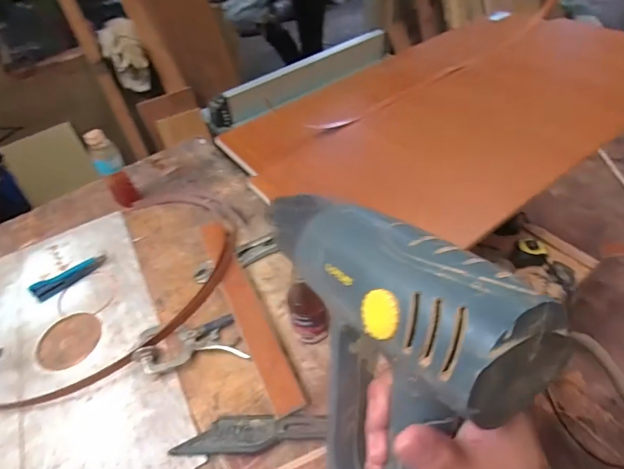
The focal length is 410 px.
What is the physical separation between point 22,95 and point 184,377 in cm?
150.6

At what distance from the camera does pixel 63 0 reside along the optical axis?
1.500m

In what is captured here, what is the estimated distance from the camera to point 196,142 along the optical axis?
112.9 cm

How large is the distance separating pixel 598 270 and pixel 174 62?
207.4 cm

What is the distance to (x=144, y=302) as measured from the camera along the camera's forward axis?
30.07 inches

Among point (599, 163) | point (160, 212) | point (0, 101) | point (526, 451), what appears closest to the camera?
point (526, 451)

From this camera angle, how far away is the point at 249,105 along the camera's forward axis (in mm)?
1124

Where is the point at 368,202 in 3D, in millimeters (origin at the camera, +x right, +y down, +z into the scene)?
(117, -66, 844)

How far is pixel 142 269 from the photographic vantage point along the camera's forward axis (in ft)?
2.697

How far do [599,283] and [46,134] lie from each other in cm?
240.9

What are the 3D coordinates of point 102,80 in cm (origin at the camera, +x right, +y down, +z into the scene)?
(-88.2, -64.8, 170.7)

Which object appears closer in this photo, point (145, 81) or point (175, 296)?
point (175, 296)

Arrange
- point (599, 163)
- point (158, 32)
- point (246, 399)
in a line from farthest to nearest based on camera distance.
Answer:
point (599, 163)
point (158, 32)
point (246, 399)

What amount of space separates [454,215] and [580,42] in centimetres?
79.4

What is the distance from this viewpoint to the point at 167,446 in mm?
584

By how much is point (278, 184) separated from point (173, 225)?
0.827 ft

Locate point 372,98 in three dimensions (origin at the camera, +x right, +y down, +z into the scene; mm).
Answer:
(157, -353, 1056)

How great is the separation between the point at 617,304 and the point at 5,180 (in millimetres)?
2211

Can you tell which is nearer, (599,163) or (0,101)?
(0,101)

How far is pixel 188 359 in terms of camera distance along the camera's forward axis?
26.29 inches

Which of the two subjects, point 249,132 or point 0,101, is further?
point 0,101

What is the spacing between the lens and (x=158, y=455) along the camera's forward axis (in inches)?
22.68

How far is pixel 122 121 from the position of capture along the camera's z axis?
5.955ft
